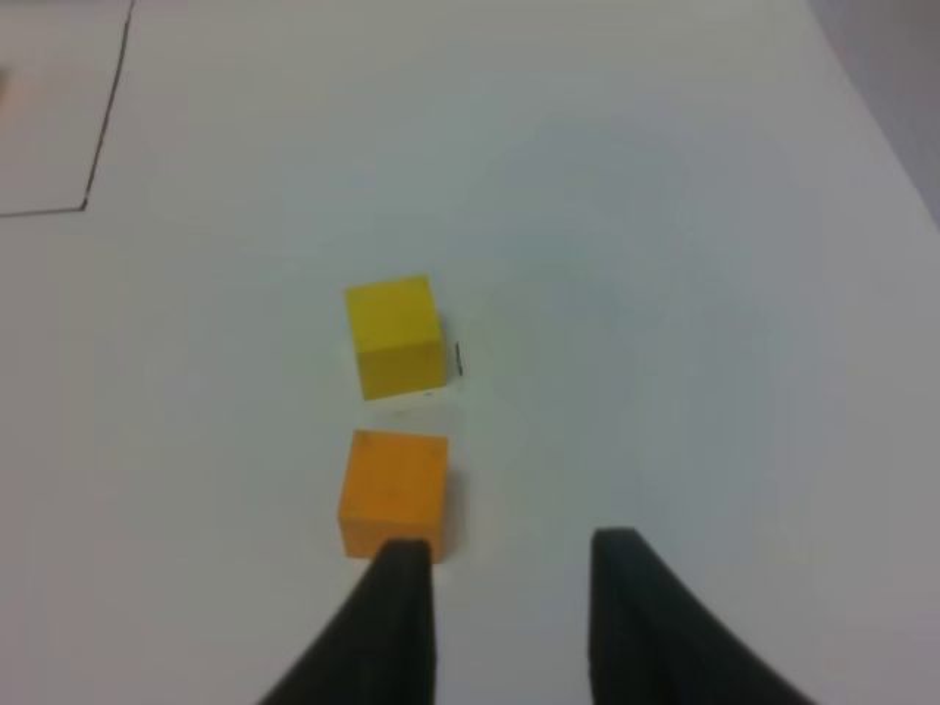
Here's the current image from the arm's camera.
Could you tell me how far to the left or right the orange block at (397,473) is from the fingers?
Left by 2.7cm
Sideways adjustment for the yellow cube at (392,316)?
Left by 3.1cm
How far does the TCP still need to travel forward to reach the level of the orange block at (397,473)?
Approx. 22.2cm
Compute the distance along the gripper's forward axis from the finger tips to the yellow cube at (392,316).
Approx. 29.2cm
